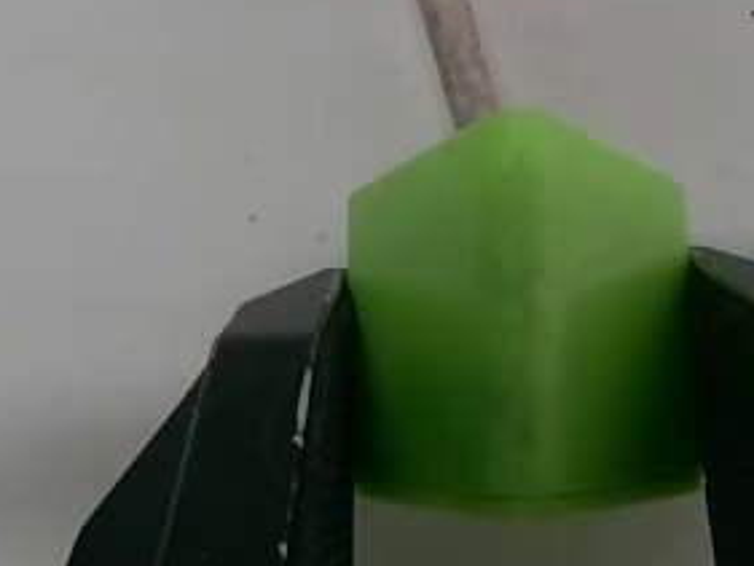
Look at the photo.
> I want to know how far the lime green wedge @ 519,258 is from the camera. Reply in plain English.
Looking through the camera, the lime green wedge @ 519,258 is about 8cm away.
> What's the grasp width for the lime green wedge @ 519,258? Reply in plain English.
The width of the lime green wedge @ 519,258 is 3cm.
